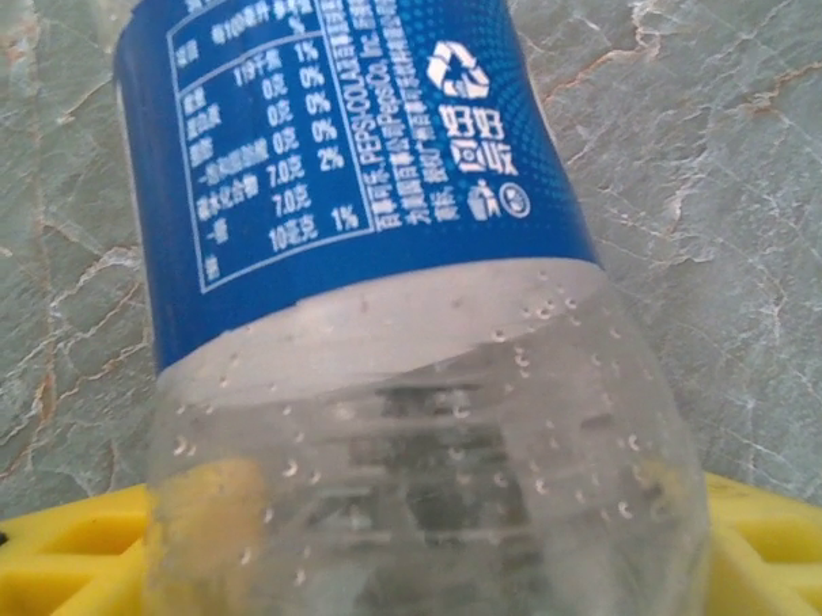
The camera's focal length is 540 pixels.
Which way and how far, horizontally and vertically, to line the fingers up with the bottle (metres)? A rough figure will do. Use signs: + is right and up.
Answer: 0.00, 0.04
